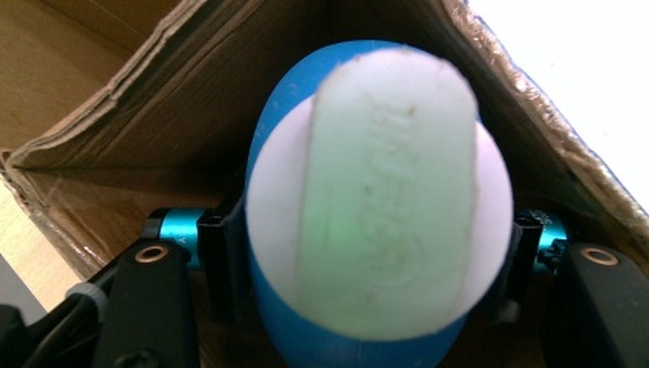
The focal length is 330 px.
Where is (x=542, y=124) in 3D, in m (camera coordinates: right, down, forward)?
(0.047, -0.013, 0.071)

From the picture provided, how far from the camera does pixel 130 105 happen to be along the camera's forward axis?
83 mm

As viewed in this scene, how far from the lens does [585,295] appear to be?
0.202 feet

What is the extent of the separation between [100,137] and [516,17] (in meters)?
0.252

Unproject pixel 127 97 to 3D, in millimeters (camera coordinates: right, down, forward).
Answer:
(-47, -21, 79)

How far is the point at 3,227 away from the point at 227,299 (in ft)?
1.018

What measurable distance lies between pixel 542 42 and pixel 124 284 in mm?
268

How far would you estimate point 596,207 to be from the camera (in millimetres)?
78

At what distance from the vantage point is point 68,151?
0.081m

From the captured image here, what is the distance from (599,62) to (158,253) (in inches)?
11.00

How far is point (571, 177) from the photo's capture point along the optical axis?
0.250ft

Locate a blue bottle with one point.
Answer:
(378, 207)

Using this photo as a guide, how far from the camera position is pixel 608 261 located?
0.071m

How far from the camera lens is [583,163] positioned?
7.0 centimetres

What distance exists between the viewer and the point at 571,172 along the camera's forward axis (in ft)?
0.243

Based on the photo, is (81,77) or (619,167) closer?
(81,77)

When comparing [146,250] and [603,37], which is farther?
[603,37]

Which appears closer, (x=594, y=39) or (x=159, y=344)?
(x=159, y=344)
